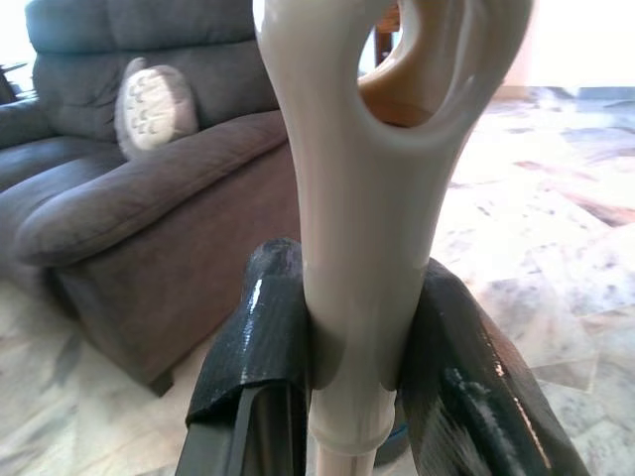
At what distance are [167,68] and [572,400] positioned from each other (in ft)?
4.126

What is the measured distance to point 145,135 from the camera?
102.6cm

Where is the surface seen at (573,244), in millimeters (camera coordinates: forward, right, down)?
(1266, 801, 24)

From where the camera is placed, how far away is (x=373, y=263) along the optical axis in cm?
6.1

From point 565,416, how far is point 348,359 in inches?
37.94

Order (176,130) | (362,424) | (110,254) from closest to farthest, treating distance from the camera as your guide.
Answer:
(362,424), (110,254), (176,130)

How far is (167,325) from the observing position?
888 mm

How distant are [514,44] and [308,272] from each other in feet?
0.179

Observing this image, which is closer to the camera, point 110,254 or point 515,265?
point 110,254

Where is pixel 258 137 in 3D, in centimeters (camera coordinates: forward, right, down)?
(97.2, -14.8, -23.9)

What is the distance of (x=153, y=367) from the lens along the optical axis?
2.981ft

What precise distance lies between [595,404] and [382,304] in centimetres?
101.0

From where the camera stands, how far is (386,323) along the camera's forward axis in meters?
0.069

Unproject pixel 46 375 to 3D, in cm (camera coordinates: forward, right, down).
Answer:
(110.8, -75.2, 38.2)

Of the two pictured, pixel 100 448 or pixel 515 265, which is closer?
pixel 100 448

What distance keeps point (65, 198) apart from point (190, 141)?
0.915 feet

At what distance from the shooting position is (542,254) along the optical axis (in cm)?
124.5

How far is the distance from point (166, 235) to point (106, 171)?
0.429 m

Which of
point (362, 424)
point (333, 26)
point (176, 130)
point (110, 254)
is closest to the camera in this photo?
point (333, 26)

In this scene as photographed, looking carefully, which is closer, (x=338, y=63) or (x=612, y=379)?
(x=338, y=63)

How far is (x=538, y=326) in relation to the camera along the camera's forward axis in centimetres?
101.4

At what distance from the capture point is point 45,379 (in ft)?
3.602

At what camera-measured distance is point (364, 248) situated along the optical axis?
2.34 inches
